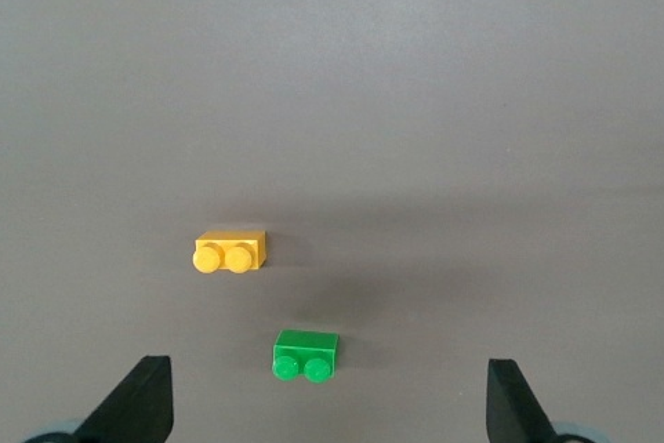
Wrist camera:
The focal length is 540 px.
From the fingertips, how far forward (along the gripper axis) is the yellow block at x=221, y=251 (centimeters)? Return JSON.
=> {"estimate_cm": 35.4}
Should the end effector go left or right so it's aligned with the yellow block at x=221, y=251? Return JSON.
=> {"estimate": "left"}
